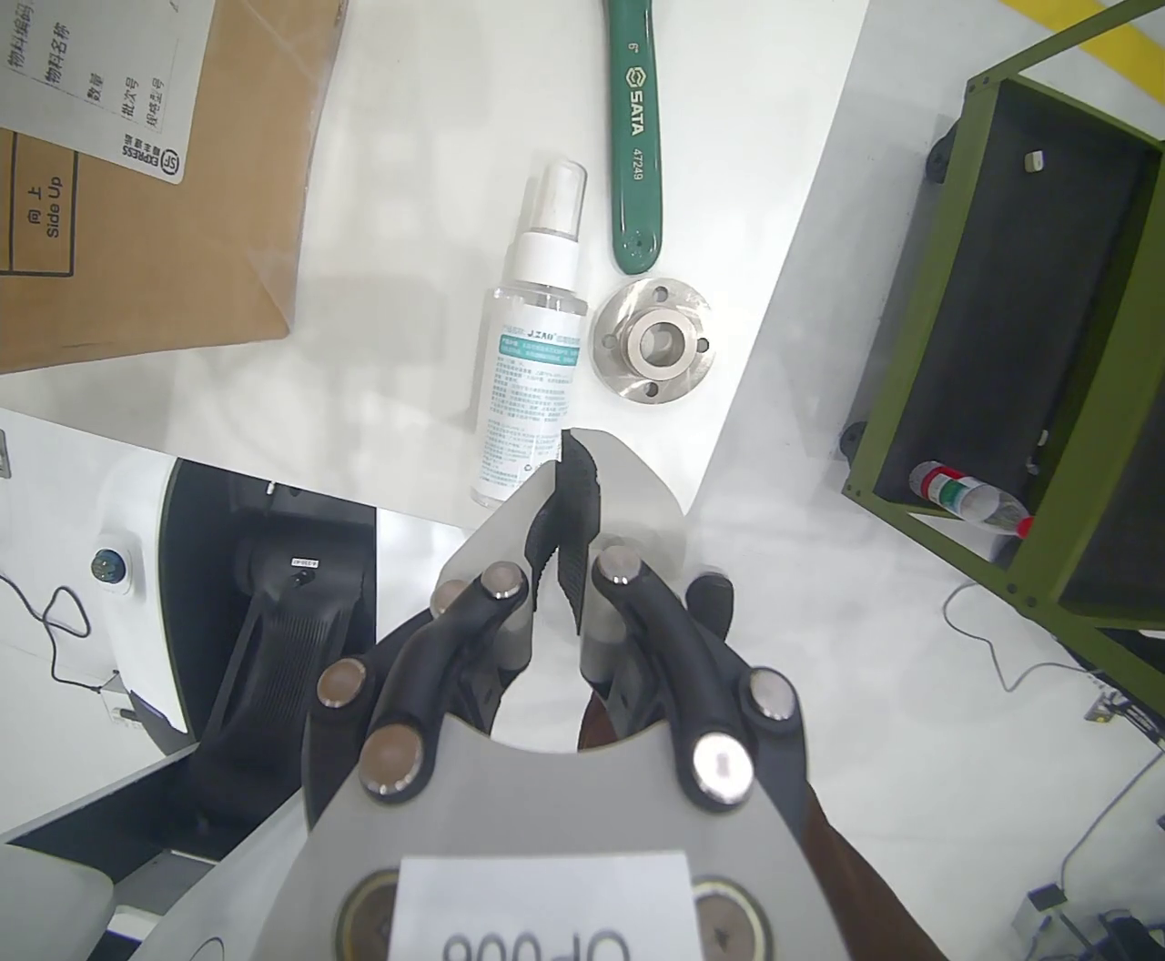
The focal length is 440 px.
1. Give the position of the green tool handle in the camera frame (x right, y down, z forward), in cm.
[2.9, -11.8, 17.5]
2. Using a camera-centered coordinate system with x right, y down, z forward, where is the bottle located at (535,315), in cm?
[-1.3, -6.1, 17.4]
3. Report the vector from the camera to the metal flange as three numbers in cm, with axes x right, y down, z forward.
[3.8, -5.3, 19.6]
